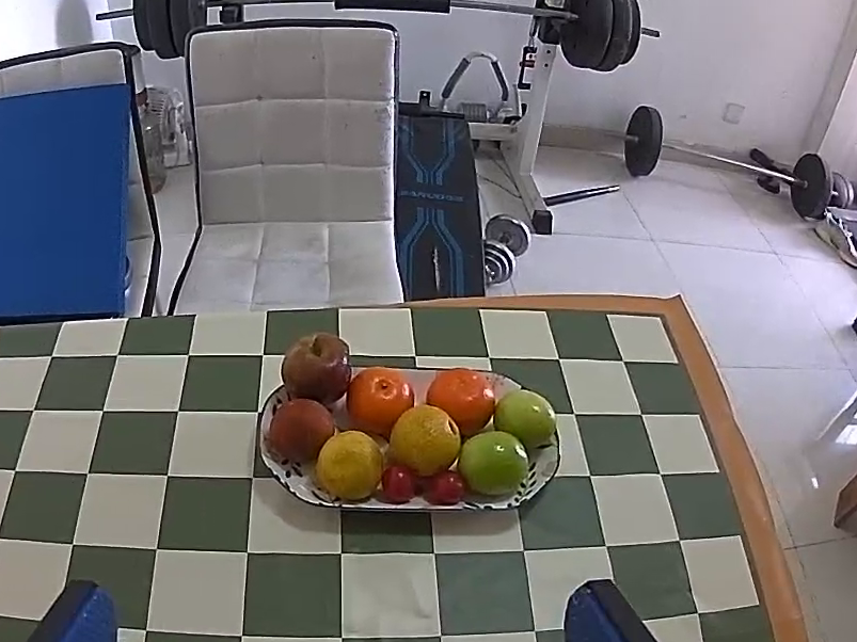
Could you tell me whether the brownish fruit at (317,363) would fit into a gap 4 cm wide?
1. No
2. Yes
1
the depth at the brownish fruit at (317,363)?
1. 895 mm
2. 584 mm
2
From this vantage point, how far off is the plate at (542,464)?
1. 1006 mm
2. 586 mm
2
